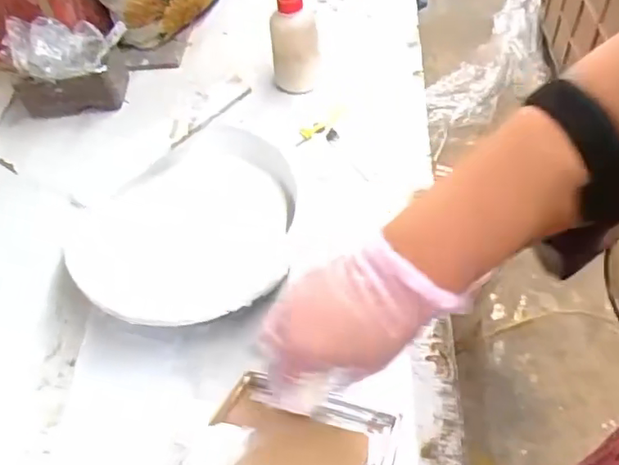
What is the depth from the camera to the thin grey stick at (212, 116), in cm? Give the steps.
Opposite edges: (170, 147), (251, 89)
Physical size across the line of sight ≈ 9.8 cm
Size in pixels = sqrt((251 - 170)^2 + (147 - 89)^2) = 100 px
Focal length ≈ 590 px
Distance from the camera = focal length * physical size / size in pixels = 590 * 9.8 / 100 = 57.8 cm
